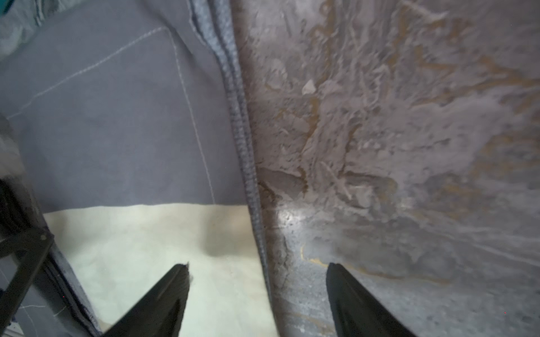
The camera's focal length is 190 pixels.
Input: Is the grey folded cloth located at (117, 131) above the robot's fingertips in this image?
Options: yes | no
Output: yes
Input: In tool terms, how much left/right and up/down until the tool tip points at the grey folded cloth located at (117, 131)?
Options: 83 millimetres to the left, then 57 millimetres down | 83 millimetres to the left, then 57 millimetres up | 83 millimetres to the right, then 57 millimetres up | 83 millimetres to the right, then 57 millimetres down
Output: 83 millimetres to the left, then 57 millimetres up
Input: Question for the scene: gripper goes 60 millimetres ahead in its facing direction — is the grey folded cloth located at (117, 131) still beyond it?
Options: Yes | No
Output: No
